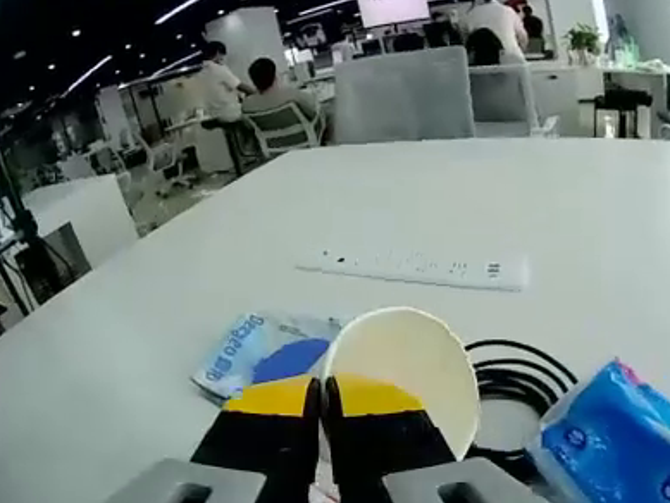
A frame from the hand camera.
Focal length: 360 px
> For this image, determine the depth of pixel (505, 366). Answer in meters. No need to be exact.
0.29 m
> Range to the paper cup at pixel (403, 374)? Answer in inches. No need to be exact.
6 in
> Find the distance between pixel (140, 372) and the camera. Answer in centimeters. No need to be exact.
37 cm
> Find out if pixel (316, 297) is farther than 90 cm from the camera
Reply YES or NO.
NO
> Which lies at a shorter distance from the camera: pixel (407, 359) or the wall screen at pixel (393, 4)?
pixel (407, 359)
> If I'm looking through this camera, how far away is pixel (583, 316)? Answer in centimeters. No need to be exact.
30 cm
